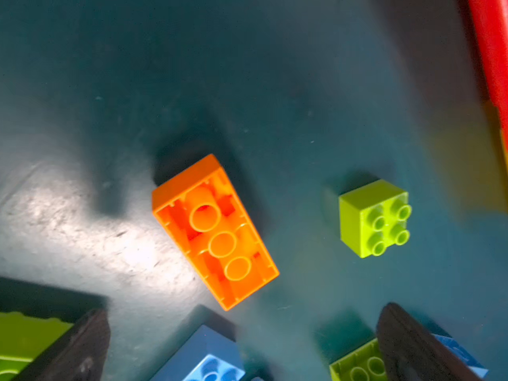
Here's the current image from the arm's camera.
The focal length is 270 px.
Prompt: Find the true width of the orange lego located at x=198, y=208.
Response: Somewhere near 3.1 cm.

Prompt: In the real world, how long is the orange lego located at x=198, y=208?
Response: 6.6 cm, roughly.

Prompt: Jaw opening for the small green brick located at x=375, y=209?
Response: Maybe 3.9 cm.

